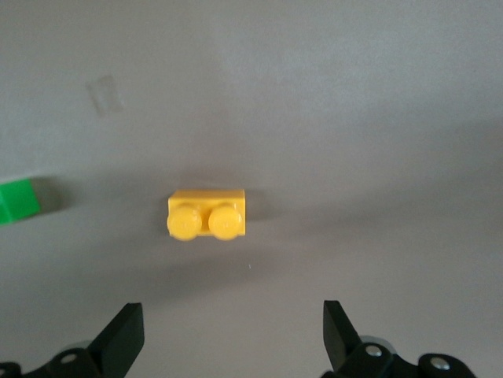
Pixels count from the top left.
In the camera image, which way should you move to go from the yellow block at (198, 213) toward the green brick at (18, 200), right or left?
=> left
Rotate the picture so its left edge becomes the top. Is the green brick at (18, 200) now below or above the yellow block at (198, 213)?
=> above
